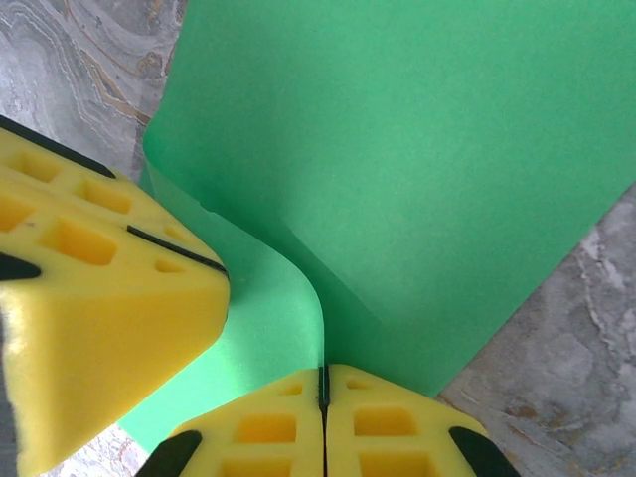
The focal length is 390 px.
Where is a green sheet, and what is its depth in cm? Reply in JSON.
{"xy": [422, 151], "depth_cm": 7.4}
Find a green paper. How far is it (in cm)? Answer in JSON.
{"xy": [270, 340], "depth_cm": 10.1}
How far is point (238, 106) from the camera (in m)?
0.09
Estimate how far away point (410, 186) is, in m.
0.08
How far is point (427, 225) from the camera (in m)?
0.08
